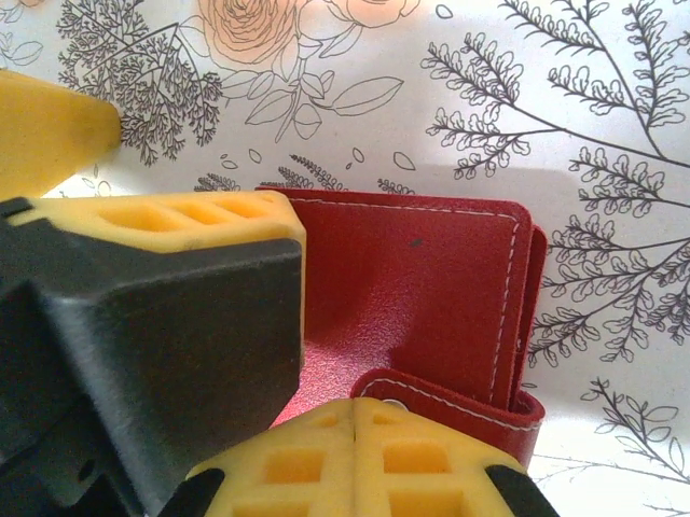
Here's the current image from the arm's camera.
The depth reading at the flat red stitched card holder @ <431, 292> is 93 mm.
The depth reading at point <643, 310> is 93 mm.
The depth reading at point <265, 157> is 129 mm.
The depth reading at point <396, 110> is 110 mm.
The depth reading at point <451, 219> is 90 mm.
